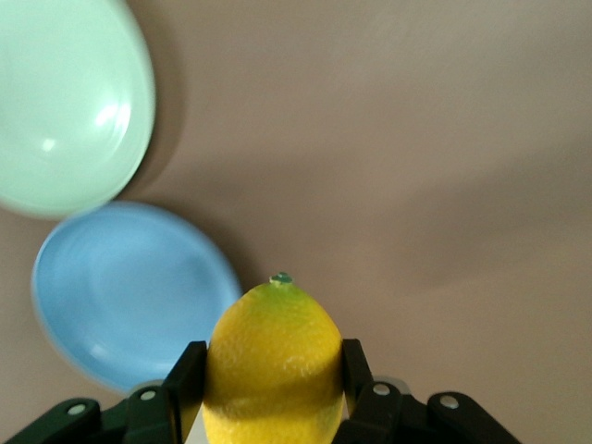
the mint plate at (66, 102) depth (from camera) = 28.7 cm
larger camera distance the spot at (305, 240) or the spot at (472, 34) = the spot at (305, 240)
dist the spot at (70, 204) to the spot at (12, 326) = 17.5 cm
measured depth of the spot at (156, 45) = 27.3 cm
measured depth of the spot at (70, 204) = 30.6 cm
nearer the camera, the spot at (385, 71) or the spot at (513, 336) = the spot at (385, 71)
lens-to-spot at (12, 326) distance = 37.2 cm
